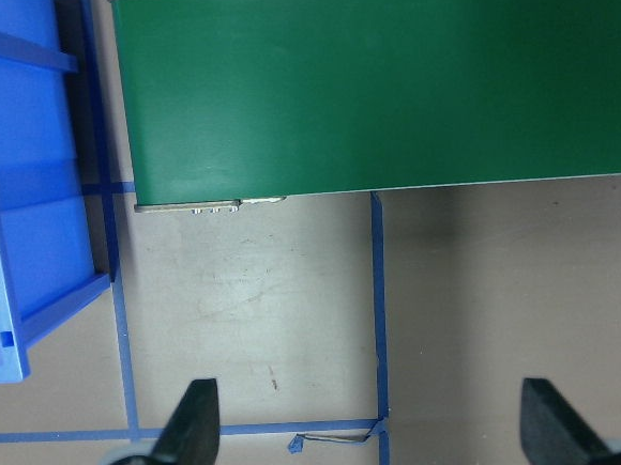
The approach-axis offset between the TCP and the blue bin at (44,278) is 20.6 centimetres.
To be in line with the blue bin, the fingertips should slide 23.1 centimetres to the left.
